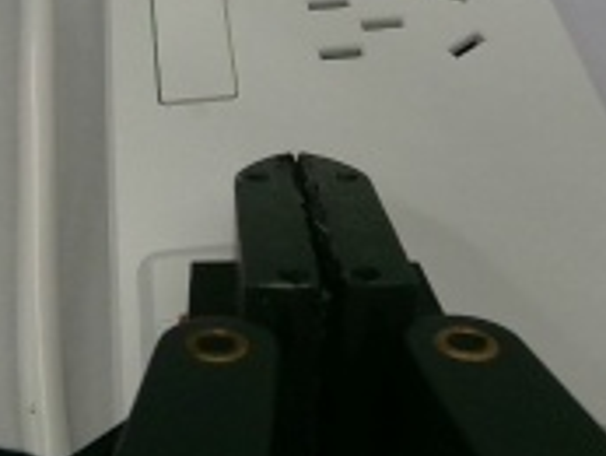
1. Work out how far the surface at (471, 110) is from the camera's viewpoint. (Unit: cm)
13 cm
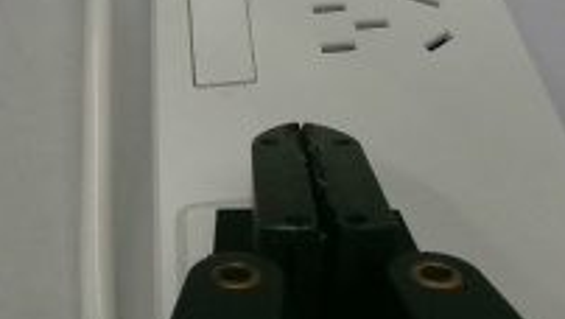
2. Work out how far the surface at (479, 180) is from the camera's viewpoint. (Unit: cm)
12 cm
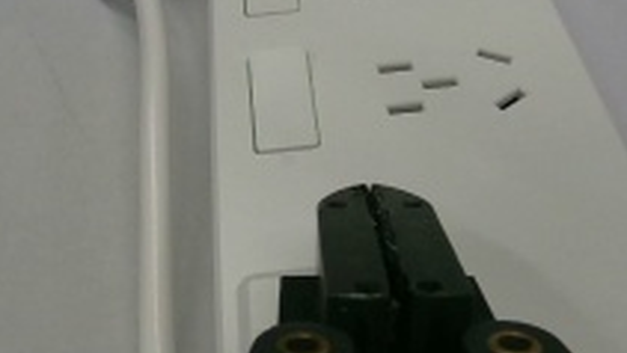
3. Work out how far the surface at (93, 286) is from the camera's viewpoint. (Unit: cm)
14 cm
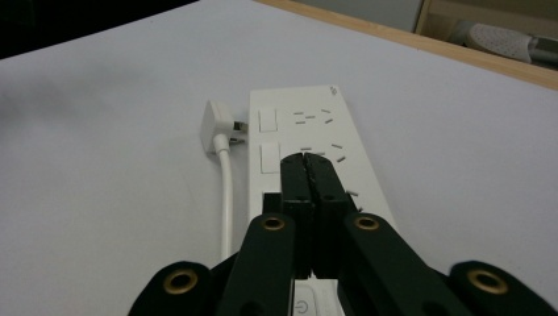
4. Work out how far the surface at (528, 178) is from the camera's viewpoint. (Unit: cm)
21 cm
